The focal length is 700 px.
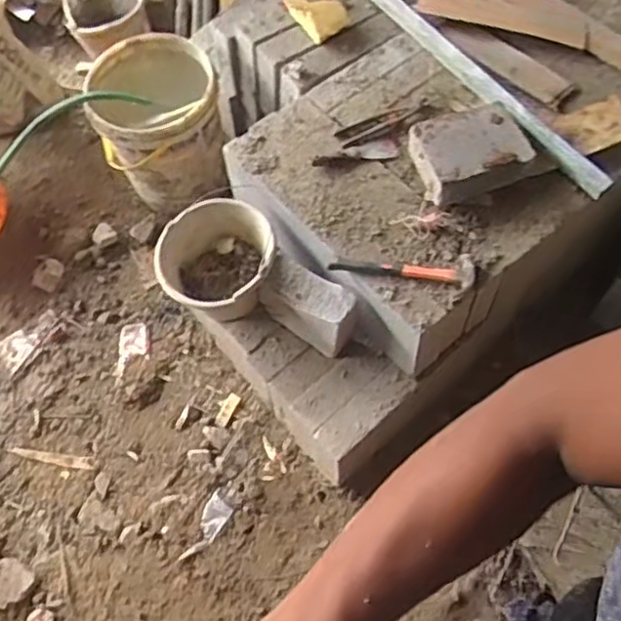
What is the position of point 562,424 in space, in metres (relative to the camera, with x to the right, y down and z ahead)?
(0.142, 0.064, 0.395)

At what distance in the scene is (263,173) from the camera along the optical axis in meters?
1.428

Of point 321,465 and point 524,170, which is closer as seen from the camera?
point 524,170

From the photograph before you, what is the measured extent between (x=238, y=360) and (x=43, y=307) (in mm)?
538

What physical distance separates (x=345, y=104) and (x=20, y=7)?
1.333 meters

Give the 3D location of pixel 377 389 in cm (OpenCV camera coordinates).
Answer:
(13.5, 15.8, 141.6)

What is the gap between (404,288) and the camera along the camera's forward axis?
4.222 ft

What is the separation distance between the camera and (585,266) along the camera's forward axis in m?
1.462

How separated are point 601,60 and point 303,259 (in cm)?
77.5

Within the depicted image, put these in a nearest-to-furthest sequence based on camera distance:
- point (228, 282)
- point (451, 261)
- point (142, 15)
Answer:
point (451, 261)
point (228, 282)
point (142, 15)

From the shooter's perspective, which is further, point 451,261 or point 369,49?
point 369,49

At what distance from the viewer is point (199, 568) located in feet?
4.738

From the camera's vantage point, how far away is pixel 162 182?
174.5 cm

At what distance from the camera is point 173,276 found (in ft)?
4.572

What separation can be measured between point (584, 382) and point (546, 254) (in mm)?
1034

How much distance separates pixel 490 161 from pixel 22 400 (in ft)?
3.870

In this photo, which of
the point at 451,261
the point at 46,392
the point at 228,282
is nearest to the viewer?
the point at 451,261

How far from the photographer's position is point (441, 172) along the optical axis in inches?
51.81

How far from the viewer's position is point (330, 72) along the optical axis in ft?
5.093

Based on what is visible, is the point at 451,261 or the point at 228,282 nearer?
the point at 451,261

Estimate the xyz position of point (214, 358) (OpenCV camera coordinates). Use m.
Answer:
(-0.229, 0.115, 1.677)

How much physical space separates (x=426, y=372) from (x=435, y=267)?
0.797ft

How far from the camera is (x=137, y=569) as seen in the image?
1.444m
